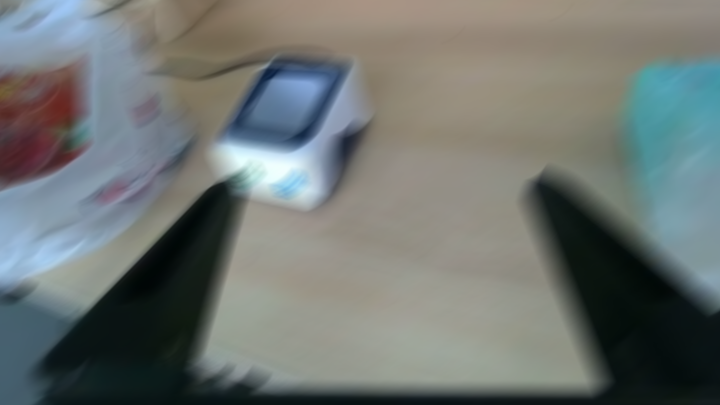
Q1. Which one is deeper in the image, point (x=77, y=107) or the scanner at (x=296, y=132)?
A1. point (x=77, y=107)

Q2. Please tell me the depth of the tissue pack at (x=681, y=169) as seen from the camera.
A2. approximately 23 cm

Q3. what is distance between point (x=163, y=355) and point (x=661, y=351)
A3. approximately 9 cm

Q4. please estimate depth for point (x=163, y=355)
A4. approximately 7 cm

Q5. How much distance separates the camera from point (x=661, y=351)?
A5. approximately 7 cm

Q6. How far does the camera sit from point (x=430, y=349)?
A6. approximately 23 cm

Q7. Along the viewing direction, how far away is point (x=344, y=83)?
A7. approximately 31 cm

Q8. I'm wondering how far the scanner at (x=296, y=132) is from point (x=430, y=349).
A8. approximately 18 cm

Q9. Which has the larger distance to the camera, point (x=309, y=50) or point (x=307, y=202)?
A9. point (x=309, y=50)

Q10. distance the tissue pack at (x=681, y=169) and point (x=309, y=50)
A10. approximately 40 cm

